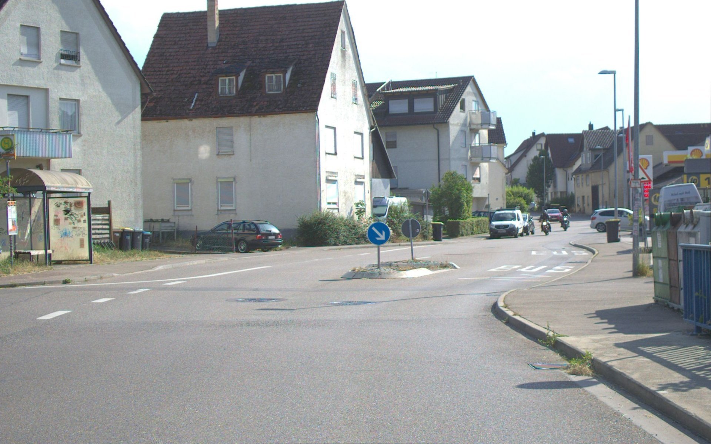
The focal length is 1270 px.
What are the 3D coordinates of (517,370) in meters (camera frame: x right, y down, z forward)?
(1.53, 1.42, 11.79)

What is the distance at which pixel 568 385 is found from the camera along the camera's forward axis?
35.6 feet

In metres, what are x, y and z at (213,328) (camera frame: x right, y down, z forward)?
(-1.82, 1.43, 16.55)

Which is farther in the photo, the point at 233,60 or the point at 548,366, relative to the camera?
the point at 233,60

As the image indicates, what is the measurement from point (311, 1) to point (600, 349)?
57.3 metres

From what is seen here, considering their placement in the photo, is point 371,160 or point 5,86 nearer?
point 5,86

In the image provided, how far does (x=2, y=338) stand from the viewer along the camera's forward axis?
52.7 ft

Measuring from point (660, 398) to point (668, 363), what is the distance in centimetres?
146

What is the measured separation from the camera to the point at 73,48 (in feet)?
159

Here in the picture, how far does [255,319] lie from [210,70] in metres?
49.5

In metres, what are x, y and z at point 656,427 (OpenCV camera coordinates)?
(2.12, 1.46, 8.90)

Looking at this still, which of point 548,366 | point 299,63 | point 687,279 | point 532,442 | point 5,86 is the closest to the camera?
point 532,442

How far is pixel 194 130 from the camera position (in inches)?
2555

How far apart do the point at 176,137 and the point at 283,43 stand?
7481 millimetres

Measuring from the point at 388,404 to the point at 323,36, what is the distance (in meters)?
57.5

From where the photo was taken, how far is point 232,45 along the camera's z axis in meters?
67.3

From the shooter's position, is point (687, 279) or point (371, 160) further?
point (371, 160)

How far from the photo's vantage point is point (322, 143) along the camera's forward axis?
63037mm

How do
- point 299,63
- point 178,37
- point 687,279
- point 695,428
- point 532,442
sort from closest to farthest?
point 532,442
point 695,428
point 687,279
point 299,63
point 178,37

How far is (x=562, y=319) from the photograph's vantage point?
1630cm

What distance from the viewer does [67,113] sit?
1893 inches

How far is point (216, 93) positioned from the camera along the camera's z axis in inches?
2561

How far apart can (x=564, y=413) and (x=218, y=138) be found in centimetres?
5610
